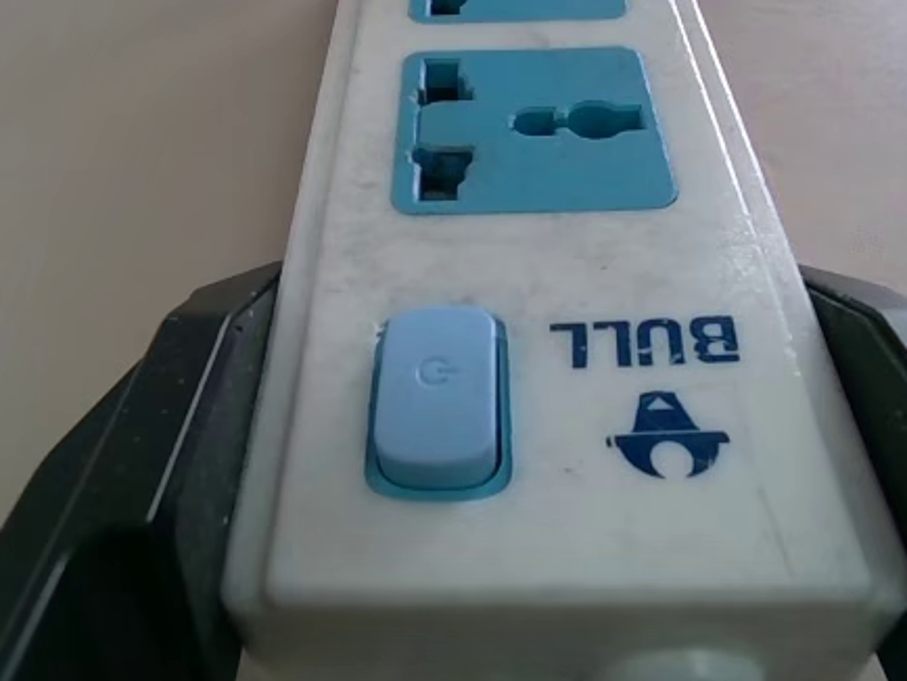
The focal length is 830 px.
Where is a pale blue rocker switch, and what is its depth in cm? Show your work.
Pixel: (437, 400)
Edges: (437, 306), (437, 498)
Apparent size = 498 - 306 = 192 px
True size ≈ 1.8 cm
Depth = focal length × true size / apparent size = 830 × 1.8 / 192 = 7.8 cm
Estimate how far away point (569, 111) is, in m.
0.104
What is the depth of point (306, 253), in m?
0.093
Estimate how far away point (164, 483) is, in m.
0.063
